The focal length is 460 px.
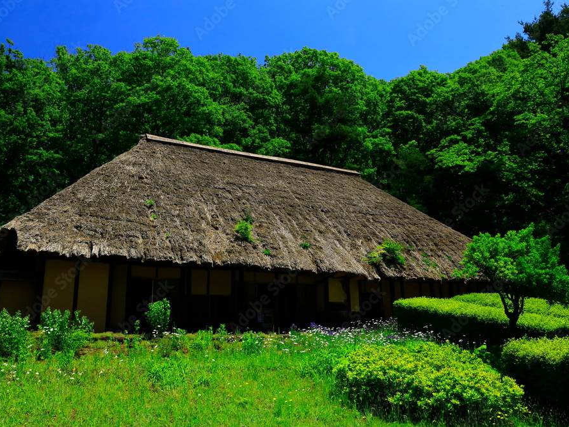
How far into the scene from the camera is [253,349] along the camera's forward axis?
10298mm

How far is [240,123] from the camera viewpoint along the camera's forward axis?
28.4 m

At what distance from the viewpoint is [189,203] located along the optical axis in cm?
1473

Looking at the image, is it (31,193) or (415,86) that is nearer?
(31,193)

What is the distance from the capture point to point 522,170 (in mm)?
21955

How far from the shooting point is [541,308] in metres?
12.5

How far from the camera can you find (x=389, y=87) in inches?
1368

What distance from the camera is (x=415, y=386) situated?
6663 mm

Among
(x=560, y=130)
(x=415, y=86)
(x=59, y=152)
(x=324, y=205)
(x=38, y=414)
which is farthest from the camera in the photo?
(x=415, y=86)

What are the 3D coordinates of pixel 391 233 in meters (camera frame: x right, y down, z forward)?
(4.14, 0.77, 17.62)

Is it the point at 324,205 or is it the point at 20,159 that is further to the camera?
the point at 20,159

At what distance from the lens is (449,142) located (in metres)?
26.7

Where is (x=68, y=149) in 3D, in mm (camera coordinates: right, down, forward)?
(-11767, -3497, 25366)

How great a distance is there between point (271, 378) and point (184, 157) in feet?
38.5

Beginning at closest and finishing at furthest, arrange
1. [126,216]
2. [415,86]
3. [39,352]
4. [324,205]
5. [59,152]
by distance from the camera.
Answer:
[39,352]
[126,216]
[324,205]
[59,152]
[415,86]

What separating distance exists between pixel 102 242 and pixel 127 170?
4.02 meters

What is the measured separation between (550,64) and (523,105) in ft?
7.14

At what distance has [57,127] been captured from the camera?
83.5 ft

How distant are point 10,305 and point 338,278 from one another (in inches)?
433

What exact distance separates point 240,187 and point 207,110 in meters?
9.95

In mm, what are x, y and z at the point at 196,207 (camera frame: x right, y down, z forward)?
(-2803, -184, 14650)

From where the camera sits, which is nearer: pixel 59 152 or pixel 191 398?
pixel 191 398

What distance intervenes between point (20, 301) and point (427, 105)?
25.6m
